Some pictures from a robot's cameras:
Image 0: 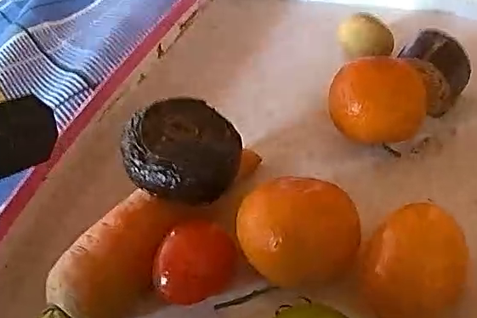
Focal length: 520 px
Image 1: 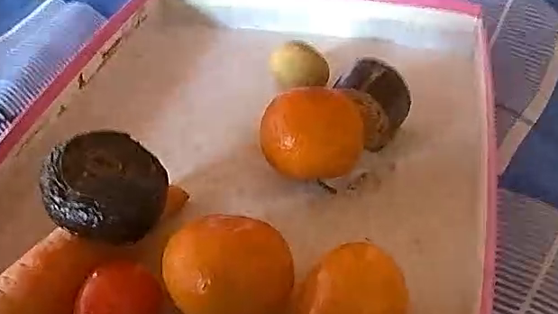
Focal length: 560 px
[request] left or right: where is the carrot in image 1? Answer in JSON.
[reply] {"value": "left"}
